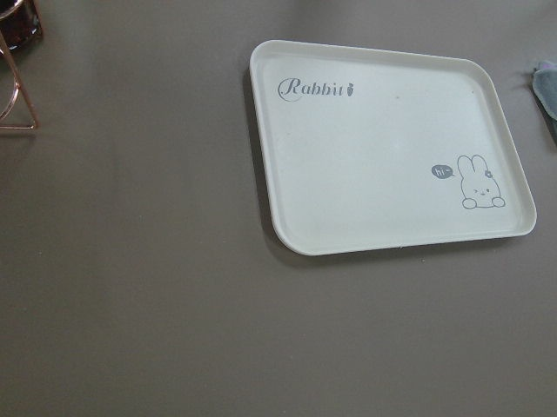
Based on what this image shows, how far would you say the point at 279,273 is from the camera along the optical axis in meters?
0.34

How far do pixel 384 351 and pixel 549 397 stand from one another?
0.609 feet

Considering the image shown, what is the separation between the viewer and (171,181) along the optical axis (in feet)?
1.11

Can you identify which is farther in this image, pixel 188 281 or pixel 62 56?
pixel 62 56

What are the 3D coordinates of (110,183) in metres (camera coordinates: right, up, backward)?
(-0.133, 0.022, -0.322)

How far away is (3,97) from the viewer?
316 millimetres

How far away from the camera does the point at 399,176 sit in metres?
0.41

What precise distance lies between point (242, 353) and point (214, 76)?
0.25 metres

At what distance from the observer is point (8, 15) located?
11.24 inches

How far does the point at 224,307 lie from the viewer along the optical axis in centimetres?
31.9

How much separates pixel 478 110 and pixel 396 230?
20.7 centimetres

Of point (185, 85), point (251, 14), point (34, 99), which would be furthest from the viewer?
point (251, 14)

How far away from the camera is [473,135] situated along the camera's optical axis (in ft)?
1.53

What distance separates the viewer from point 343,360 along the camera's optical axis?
33.6 cm

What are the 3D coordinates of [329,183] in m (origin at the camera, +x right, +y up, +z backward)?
(0.048, 0.026, -0.385)

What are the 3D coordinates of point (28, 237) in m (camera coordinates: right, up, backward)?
(-0.181, -0.019, -0.291)

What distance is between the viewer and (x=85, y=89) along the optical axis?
33.9 centimetres

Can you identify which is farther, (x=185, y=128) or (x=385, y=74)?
(x=385, y=74)

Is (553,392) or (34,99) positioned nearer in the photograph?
(34,99)

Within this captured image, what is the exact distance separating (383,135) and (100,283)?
303 millimetres

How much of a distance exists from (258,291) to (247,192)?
0.09 meters

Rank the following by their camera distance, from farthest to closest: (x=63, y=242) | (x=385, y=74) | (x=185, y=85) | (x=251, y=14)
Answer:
(x=385, y=74), (x=251, y=14), (x=185, y=85), (x=63, y=242)

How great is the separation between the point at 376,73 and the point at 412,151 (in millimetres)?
97
